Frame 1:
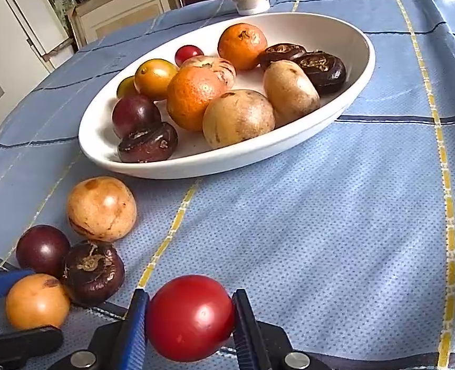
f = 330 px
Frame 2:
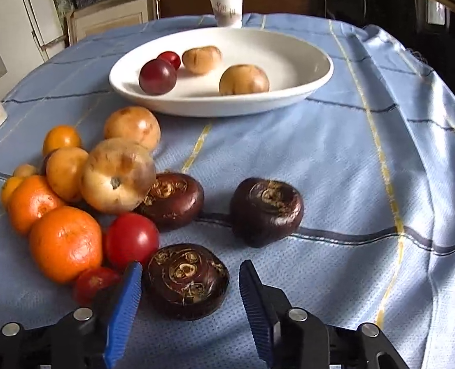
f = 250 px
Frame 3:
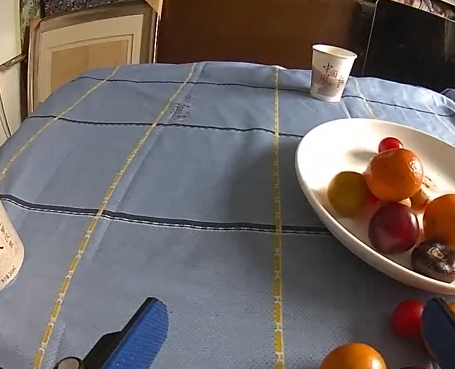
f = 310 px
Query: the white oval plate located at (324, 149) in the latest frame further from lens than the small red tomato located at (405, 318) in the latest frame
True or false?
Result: True.
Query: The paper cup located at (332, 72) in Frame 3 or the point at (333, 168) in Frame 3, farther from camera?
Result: The paper cup located at (332, 72) in Frame 3.
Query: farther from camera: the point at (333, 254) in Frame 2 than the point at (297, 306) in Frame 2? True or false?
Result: True.
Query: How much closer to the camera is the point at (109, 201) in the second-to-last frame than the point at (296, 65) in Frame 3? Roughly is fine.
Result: 43 inches.
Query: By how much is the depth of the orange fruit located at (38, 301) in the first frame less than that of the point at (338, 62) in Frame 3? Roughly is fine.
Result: 11 inches.
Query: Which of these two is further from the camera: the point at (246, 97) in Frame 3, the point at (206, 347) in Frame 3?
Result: The point at (246, 97) in Frame 3.
